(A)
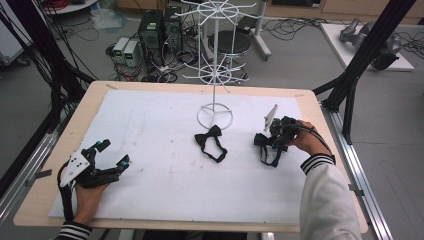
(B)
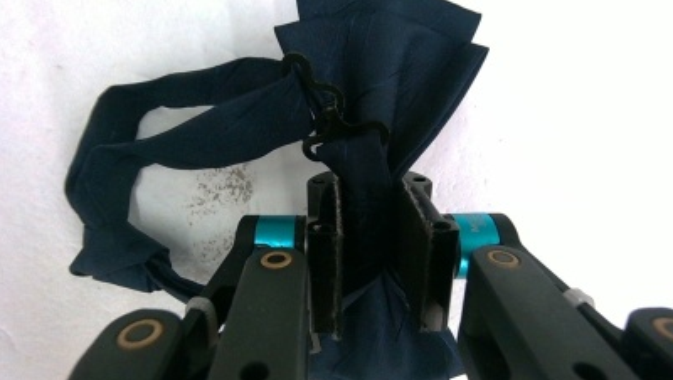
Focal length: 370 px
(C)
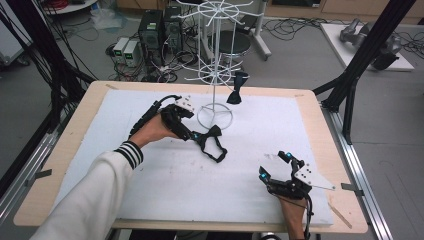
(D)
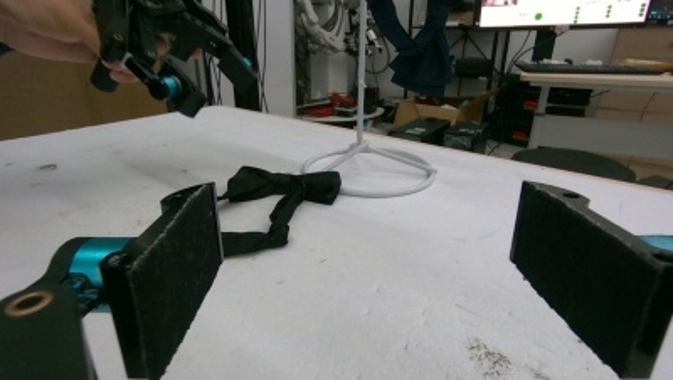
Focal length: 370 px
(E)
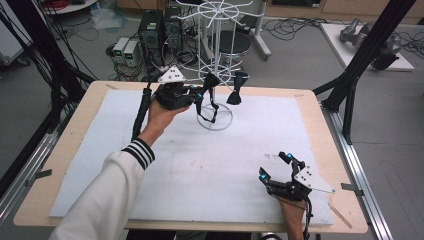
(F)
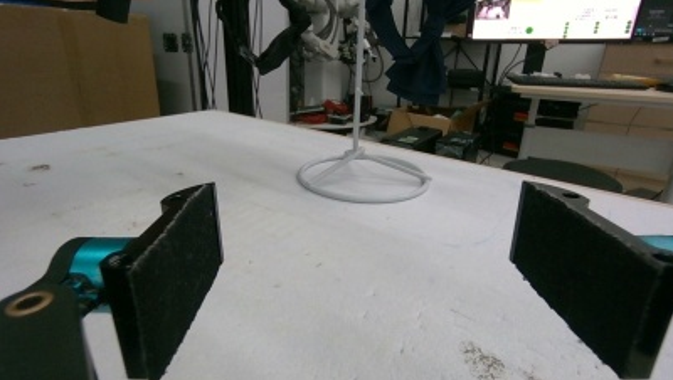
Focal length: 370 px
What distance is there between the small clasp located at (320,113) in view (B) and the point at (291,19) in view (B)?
From the small clasp located at (320,113) in view (B) to the point at (291,19) in view (B) it is 4.1 cm.

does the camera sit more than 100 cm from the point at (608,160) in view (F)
yes

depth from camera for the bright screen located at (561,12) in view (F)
The camera is separated from the bright screen located at (561,12) in view (F) by 144.2 cm.

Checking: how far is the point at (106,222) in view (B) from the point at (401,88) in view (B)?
The point at (401,88) in view (B) lies at a distance from the point at (106,222) in view (B) of about 8.4 cm.

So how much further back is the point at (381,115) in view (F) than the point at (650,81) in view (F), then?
The distance from the camera to the point at (381,115) in view (F) exceeds that to the point at (650,81) in view (F) by 194.0 cm.

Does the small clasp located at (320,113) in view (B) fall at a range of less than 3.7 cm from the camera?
no

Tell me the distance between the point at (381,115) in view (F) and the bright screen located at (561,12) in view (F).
Measured in 3D, the distance from the point at (381,115) in view (F) to the bright screen located at (561,12) in view (F) is 189.2 cm.

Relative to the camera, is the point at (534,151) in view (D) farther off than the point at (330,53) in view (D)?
no

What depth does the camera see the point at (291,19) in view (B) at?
Looking through the camera, the point at (291,19) in view (B) is about 10.9 cm away.

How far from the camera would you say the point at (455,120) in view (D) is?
Relative to the camera, the point at (455,120) in view (D) sits at a depth of 239.6 cm.

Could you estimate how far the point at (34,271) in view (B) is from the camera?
From where the picture was taken, the point at (34,271) in view (B) is about 11.7 cm away.

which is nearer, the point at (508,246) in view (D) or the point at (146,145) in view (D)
Between the point at (508,246) in view (D) and the point at (146,145) in view (D), the lens is nearest to the point at (508,246) in view (D).

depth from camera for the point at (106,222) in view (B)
The point at (106,222) in view (B) sits 9.5 cm from the camera.

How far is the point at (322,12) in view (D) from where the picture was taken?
Looking through the camera, the point at (322,12) in view (D) is about 280.1 cm away.

